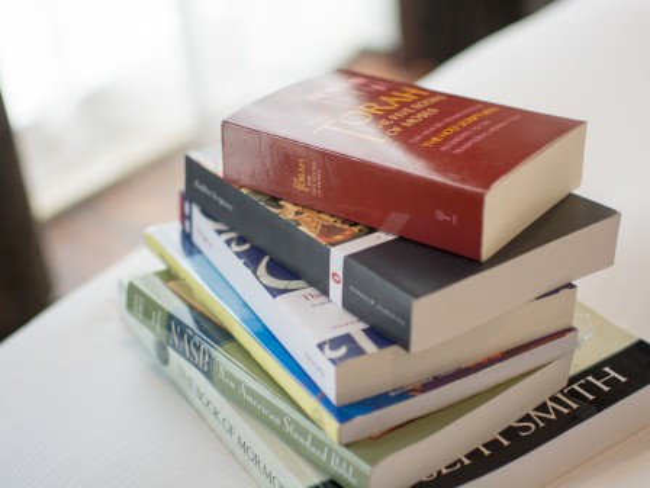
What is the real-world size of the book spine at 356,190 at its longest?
14.8cm.
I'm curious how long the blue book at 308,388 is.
24.0cm.
